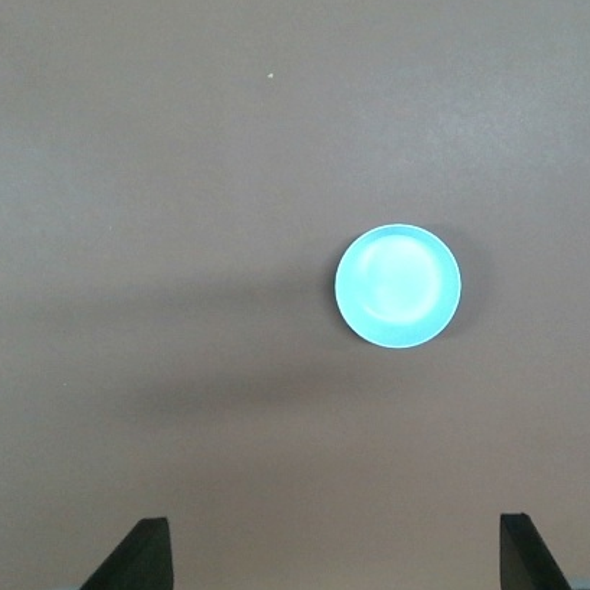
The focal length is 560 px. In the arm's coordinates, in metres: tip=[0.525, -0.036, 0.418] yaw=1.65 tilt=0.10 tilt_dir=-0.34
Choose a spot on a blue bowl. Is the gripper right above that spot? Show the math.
Blue bowl: at (398, 286)
Where the gripper would land: (374, 295)
Offset right in the picture ≈ 0.025 m
Offset up in the picture ≈ 0.009 m
Picture right, in the arm's axes = (cos(yaw), sin(yaw)) = (cos(1.65), sin(1.65)) = (-0.079, 0.997)
Picture up, in the arm's axes = (-sin(yaw), cos(yaw)) = (-0.997, -0.079)
Move = offset right · picture right + offset up · picture up = 0.025 · (-0.079, 0.997) + 0.009 · (-0.997, -0.079) = (-0.011, 0.024) m
Goal = tip + move = (0.525, -0.036) + (-0.011, 0.024) = (0.514, -0.012) m
Distance to move = √((-0.011)² + 0.024²) = 0.026 m
Lined up (within 0.02 m)? 0.026 ≥ 0.02, so no
